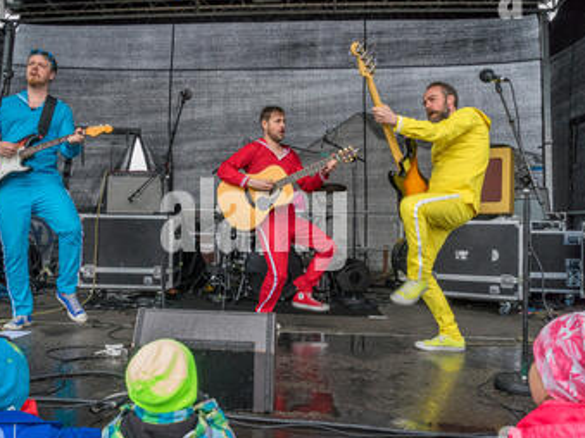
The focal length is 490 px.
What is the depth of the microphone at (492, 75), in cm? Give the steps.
Edge pixels: (478, 77), (509, 79)
True span across the line of sight ≈ 25.0 cm
Apparent span = √((509 - 478)² + (79 - 77)²) = 31 px
Distance from the camera = focal length × true span / apparent span = 490 × 25.0 / 31 = 395.2 cm
